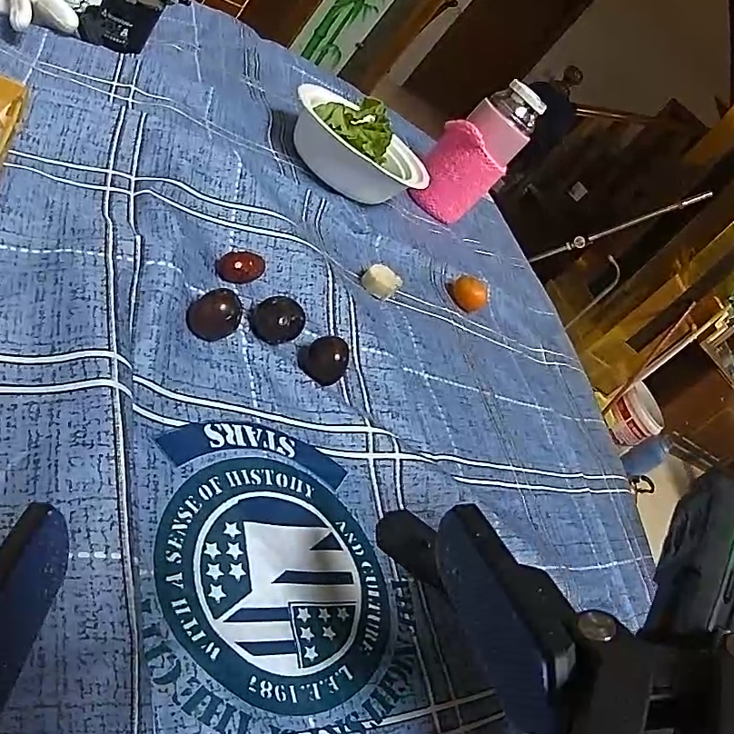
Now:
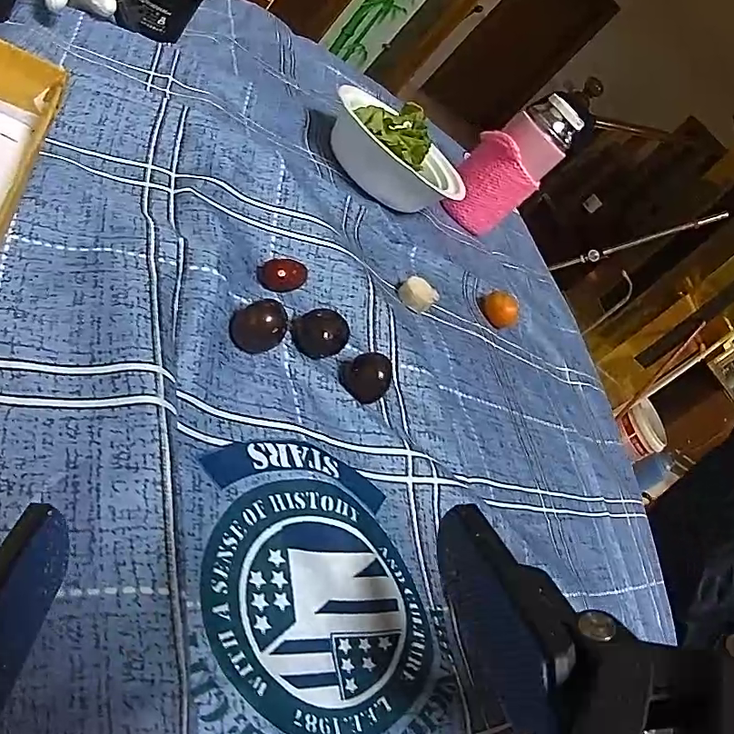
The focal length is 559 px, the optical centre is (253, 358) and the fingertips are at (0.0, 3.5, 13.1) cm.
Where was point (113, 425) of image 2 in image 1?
[71, 407]
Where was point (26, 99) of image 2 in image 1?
out of view
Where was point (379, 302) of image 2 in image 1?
[338, 290]
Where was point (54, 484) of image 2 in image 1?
[17, 463]
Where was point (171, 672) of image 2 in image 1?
[122, 631]
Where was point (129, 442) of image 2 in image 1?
[85, 422]
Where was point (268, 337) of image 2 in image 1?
[223, 325]
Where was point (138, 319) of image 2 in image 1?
[95, 311]
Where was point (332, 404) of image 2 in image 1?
[291, 386]
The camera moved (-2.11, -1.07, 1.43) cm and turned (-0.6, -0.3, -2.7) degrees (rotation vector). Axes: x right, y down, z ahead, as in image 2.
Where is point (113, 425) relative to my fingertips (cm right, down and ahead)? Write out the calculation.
Same point in image 1: (71, 407)
Lens distortion: too large to triangulate
Estimated depth ≈ 19.9 cm
Right of the camera = (x - centre x) * depth / focal length = (113 - 253) * 19.9 / 559 = -5.0 cm
Down from the camera = (y - centre y) * depth / focal length = (425 - 358) * 19.9 / 559 = 2.4 cm
From the fingertips = (right, down, depth) - fingertips = (-5.0, 2.4, 19.9) - (0.0, 3.5, 13.1) = (-5.0, -1.1, 6.8) cm
Between the fingers? no
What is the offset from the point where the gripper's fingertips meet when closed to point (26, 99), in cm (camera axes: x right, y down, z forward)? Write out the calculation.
Same point in image 1: out of view, so can't triangulate
Estimated depth ≈ 26.6 cm
Right of the camera ≈ -12.5 cm
Down from the camera ≈ -14.3 cm
From the fingertips = (right, down, depth) - fingertips = (-12.5, -14.3, 26.6) - (0.0, 3.5, 13.1) = (-12.5, -17.8, 13.5) cm
Between the fingers? no
